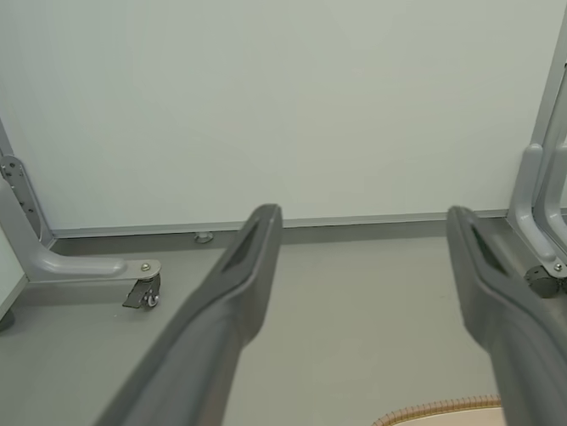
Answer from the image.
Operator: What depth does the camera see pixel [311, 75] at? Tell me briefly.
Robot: The depth at pixel [311, 75] is 74.2cm.
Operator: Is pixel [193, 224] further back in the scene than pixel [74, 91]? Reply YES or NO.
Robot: YES.
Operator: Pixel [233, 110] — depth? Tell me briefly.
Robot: Pixel [233, 110] lies at roughly 77.9cm from the camera.
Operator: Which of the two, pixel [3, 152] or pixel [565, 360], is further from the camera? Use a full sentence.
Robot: Of pixel [3, 152] and pixel [565, 360], the one with the larger depth is pixel [3, 152].
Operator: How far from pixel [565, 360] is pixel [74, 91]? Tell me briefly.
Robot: Between pixel [74, 91] and pixel [565, 360], the distance is 84.4cm.
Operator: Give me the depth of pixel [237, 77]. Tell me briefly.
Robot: Judging by eye, pixel [237, 77] is 74.8cm from the camera.
